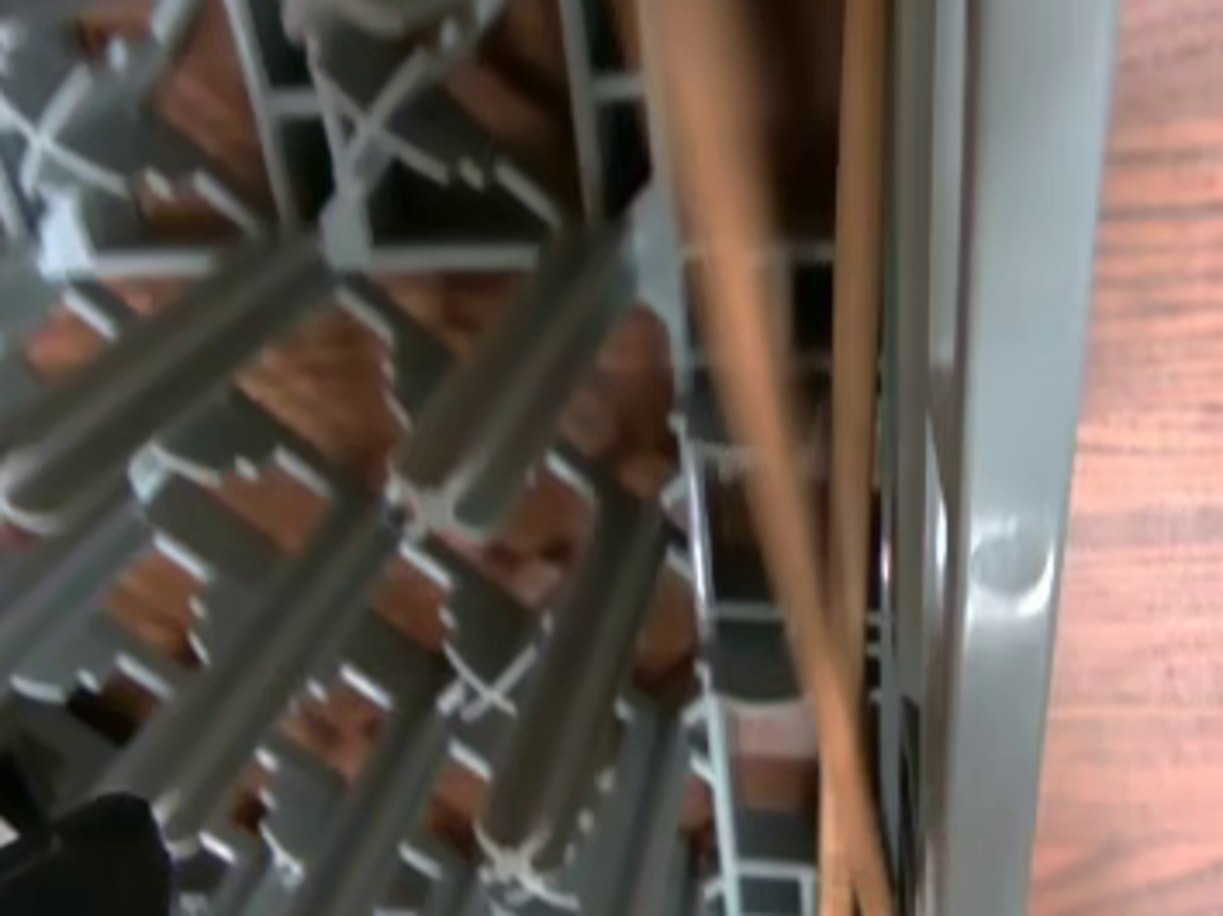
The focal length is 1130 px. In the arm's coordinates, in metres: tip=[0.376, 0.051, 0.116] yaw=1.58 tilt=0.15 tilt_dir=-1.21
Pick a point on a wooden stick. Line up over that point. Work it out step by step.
Wooden stick: at (855, 264)
Where the gripper would land: (795, 361)
Gap right in the picture: about 0.009 m
Gap up in the picture: about 0.020 m
Picture right, in the arm's axes = (cos(yaw), sin(yaw)) = (cos(1.58), sin(1.58)) = (-0.009, 1.000)
Picture up, in the arm's axes = (-sin(yaw), cos(yaw)) = (-1.000, -0.009)
Move = gap right * picture right + gap up * picture up = 0.009 * (-0.009, 1.000) + 0.020 * (-1.000, -0.009) = (-0.020, 0.009) m
Goal = tip + move = (0.376, 0.051) + (-0.020, 0.009) = (0.356, 0.060) m
Distance to move = sqrt((-0.020)^2 + 0.009^2) = 0.022 m
Lined up to begin with (within 0.02 m)? 0.022 >= 0.02, so no
